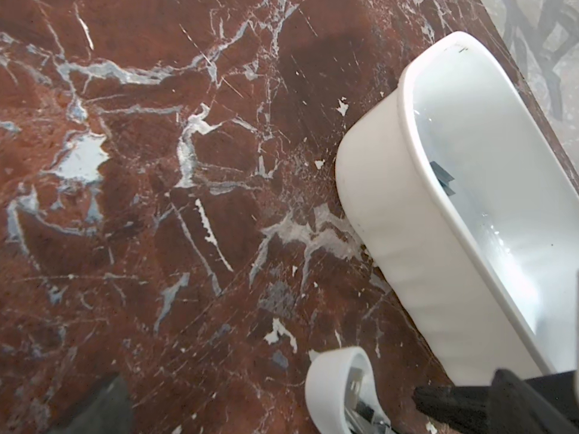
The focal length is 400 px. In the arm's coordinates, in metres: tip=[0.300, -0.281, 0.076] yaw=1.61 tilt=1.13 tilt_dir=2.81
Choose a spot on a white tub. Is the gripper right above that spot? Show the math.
White tub: at (479, 254)
Spot straight below the gripper: (185, 406)
Error right in the picture ≈ 0.093 m
Error up in the picture ≈ 0.051 m
Picture right, in the arm's axes = (cos(yaw), sin(yaw)) = (cos(1.61), sin(1.61)) = (-0.039, 0.999)
Picture up, in the arm's axes = (-sin(yaw), cos(yaw)) = (-0.999, -0.039)
Move = error right * picture right + error up * picture up = 0.093 * (-0.039, 0.999) + 0.051 * (-0.999, -0.039) = (-0.055, 0.091) m
New position = tip + move = (0.300, -0.281) + (-0.055, 0.091) = (0.245, -0.190) m
Length of the move = sqrt((-0.055)^2 + 0.091^2) = 0.106 m
Lined up (within 0.02 m)? 0.106 >= 0.02, so no
